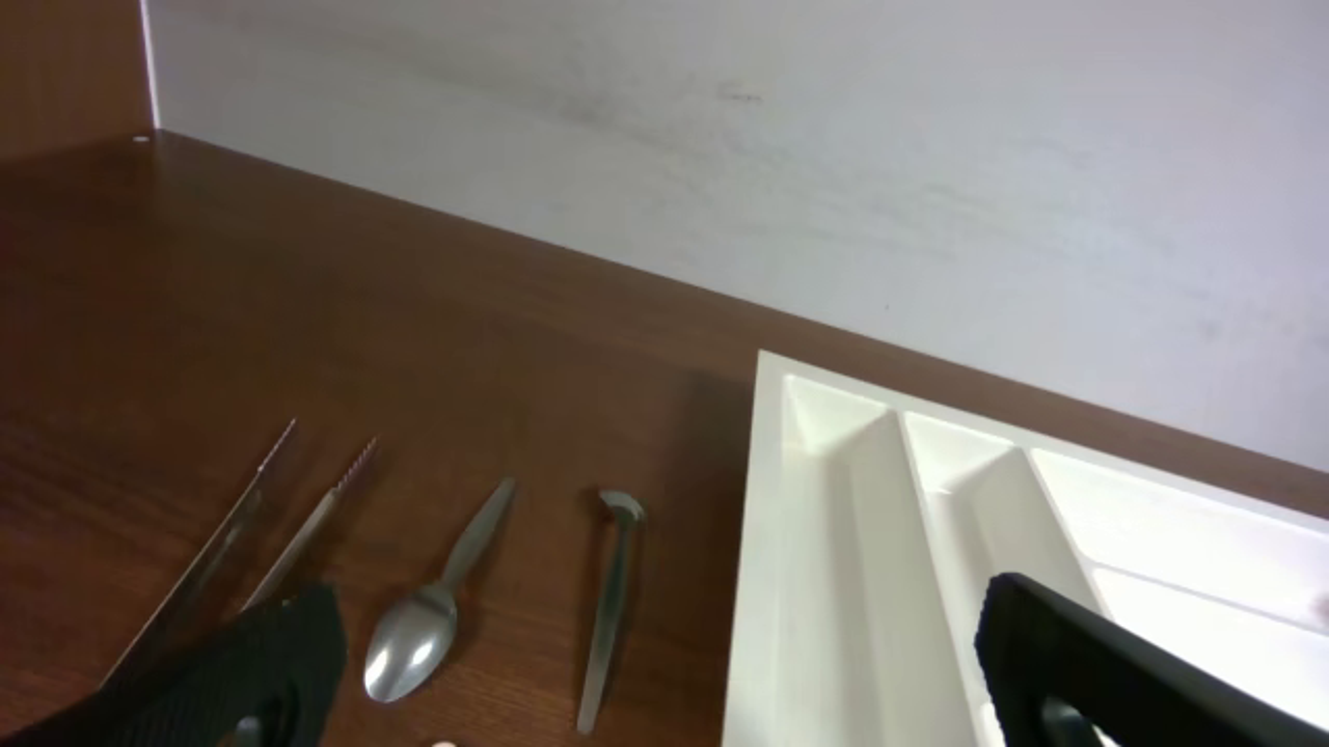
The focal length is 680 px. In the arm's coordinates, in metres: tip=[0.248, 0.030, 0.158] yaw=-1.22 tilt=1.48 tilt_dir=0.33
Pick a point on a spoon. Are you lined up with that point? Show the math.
Spoon: at (418, 625)
Spot straight below the gripper: below the image
Error right in the image ≈ -0.057 m
Error up in the image ≈ 0.106 m
Image right, in the arm's axes = (cos(yaw), sin(yaw)) = (cos(-1.22), sin(-1.22)) = (0.344, -0.939)
Image up, in the arm's axes = (-sin(yaw), cos(yaw)) = (0.939, 0.344)
Move = error right × image right + error up × image up = -0.057 × (0.344, -0.939) + 0.106 × (0.939, 0.344) = (0.080, 0.090) m
Target = tip + move = (0.248, 0.030) + (0.080, 0.090) = (0.328, 0.120) m
Distance to move = √(0.080² + 0.090²) = 0.120 m
Lined up (within 0.02 m)? 0.120 ≥ 0.02, so no
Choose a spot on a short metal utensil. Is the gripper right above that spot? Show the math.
Short metal utensil: at (630, 515)
Spot straight below the gripper: below the image
Error right in the image ≈ 0.023 m
Error up in the image ≈ 0.197 m
Image right, in the arm's axes = (cos(yaw), sin(yaw)) = (cos(-1.22), sin(-1.22)) = (0.344, -0.939)
Image up, in the arm's axes = (-sin(yaw), cos(yaw)) = (0.939, 0.344)
Move = error right × image right + error up × image up = 0.023 × (0.344, -0.939) + 0.197 × (0.939, 0.344) = (0.193, 0.046) m
Target = tip + move = (0.248, 0.030) + (0.193, 0.046) = (0.441, 0.076) m
Distance to move = √(0.193² + 0.046²) = 0.198 m
Lined up (within 0.02 m)? 0.198 ≥ 0.02, so no
